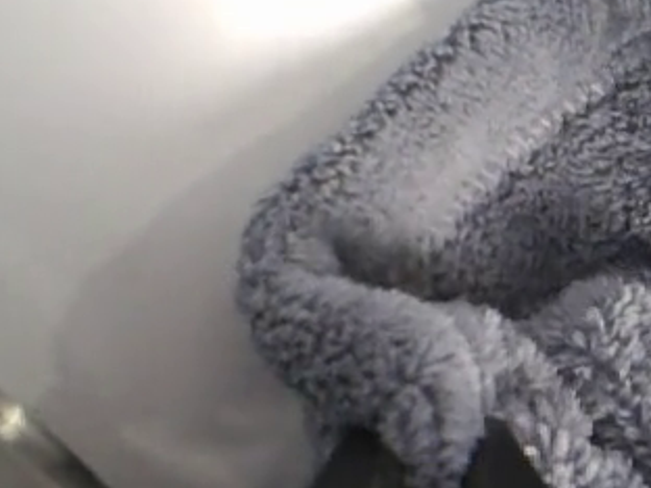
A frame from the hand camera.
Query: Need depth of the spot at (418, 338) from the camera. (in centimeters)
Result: Around 11.6 cm.
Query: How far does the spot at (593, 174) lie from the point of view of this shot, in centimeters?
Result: Close to 15.4 cm.
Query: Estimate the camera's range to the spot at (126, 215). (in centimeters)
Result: It's 13.9 cm away.
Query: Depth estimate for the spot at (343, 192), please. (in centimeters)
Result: About 14.6 cm from the camera.
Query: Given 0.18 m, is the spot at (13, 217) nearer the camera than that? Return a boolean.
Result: True
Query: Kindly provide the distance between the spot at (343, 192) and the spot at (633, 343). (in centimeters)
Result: Around 4.5 cm.
